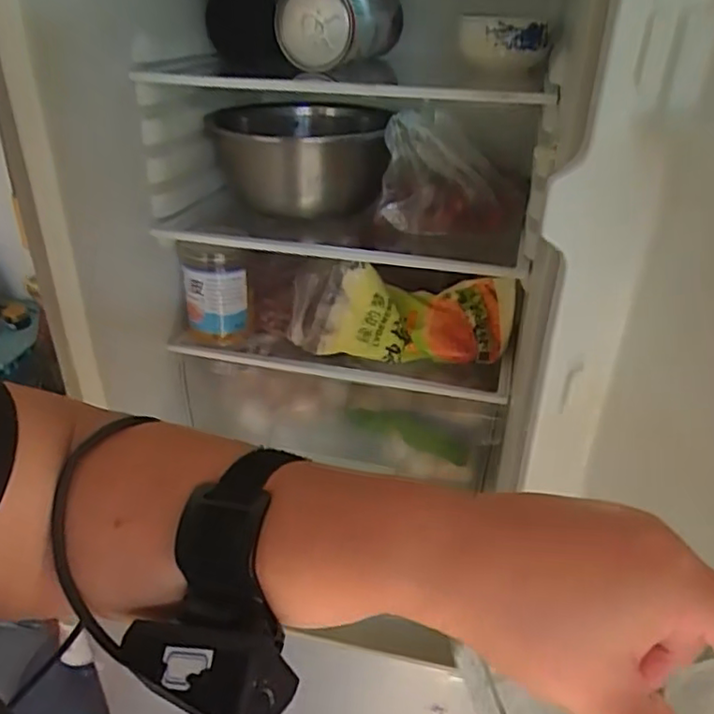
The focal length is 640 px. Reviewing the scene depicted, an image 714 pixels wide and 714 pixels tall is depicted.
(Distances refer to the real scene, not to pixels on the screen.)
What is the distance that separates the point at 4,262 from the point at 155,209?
652 mm

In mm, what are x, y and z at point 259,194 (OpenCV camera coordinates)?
(-114, -189, 739)

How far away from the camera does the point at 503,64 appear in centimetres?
70.5

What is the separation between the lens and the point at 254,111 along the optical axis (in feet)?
2.677

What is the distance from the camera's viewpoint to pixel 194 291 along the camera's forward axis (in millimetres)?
741

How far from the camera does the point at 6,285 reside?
1.206 m

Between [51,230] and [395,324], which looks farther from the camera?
[395,324]

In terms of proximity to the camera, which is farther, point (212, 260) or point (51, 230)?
point (212, 260)

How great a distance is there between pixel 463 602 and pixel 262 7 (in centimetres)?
66.5

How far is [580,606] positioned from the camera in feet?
0.666

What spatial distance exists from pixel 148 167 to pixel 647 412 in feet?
1.859

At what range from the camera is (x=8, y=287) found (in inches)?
47.54

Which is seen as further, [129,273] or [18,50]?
[129,273]

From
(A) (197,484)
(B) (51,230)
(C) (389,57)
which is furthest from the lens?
(C) (389,57)

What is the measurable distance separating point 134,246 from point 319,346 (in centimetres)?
23.4

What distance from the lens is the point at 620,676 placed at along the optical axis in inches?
7.76

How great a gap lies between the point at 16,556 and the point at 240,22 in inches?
25.43

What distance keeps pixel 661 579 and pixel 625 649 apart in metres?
0.025

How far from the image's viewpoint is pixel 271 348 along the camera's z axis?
32.34 inches

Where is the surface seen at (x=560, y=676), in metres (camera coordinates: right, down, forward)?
(0.065, 0.102, 0.203)

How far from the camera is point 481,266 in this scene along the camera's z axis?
632mm

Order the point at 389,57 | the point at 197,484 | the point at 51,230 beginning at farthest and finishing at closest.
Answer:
1. the point at 389,57
2. the point at 51,230
3. the point at 197,484

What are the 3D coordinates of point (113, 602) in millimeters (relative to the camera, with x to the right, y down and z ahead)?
(-105, 106, 275)
